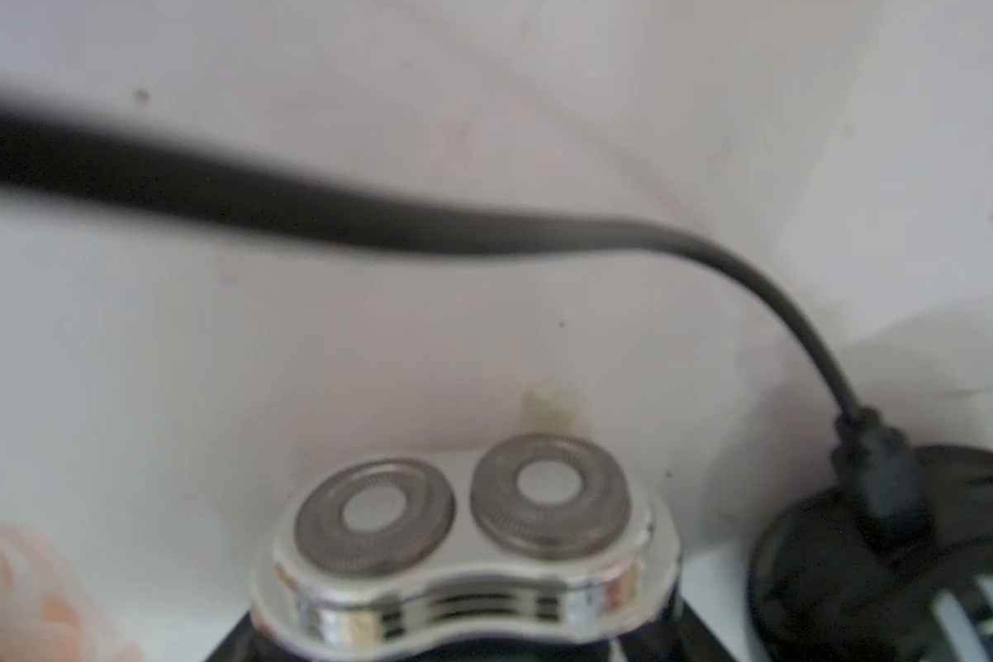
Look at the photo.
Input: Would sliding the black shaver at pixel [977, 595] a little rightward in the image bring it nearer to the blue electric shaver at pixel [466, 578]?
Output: no
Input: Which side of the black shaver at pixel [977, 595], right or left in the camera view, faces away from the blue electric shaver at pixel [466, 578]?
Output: right
